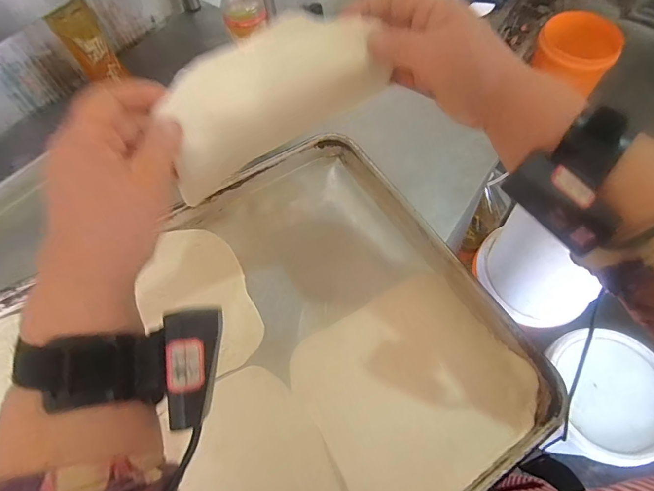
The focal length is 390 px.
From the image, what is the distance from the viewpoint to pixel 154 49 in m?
0.958

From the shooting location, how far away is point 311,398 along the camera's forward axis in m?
0.364

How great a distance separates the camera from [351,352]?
0.381m

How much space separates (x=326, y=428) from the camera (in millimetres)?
349

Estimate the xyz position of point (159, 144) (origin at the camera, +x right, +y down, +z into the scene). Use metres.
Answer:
(-0.105, -0.064, 0.263)

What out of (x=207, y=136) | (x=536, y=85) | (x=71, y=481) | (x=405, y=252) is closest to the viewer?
(x=71, y=481)

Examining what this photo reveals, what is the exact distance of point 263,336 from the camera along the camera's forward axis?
0.396 m

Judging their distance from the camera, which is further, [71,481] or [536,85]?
[536,85]

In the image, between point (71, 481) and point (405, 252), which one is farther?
point (405, 252)

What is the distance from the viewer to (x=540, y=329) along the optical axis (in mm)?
898

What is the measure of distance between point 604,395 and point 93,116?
1.022 meters

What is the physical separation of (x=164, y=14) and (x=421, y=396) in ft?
3.303

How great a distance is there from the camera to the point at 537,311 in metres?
0.888

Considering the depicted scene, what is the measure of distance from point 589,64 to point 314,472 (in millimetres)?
1787

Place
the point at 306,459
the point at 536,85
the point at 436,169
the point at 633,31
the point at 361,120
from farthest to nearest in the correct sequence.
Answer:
the point at 633,31 → the point at 361,120 → the point at 436,169 → the point at 306,459 → the point at 536,85

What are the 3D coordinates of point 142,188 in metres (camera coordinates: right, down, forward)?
(-0.108, -0.033, 0.244)

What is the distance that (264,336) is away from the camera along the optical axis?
39.6 centimetres

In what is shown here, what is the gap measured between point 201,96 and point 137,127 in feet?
0.149

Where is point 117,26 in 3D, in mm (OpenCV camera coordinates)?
(-433, -456, 879)

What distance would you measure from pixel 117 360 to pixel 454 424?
277mm

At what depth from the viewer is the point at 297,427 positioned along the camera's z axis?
1.154 ft

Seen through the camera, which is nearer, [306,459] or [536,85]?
[536,85]

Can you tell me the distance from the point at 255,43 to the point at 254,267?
229 mm
